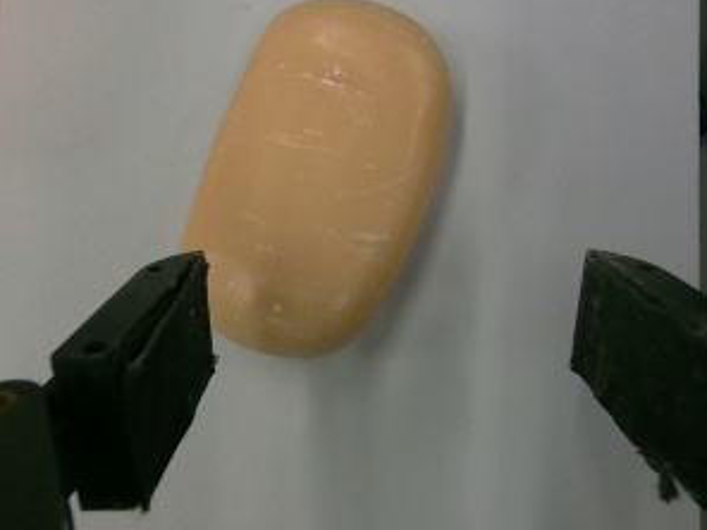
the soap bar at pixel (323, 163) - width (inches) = 2.3
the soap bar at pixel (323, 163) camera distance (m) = 0.129
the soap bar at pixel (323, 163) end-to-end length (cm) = 9.2
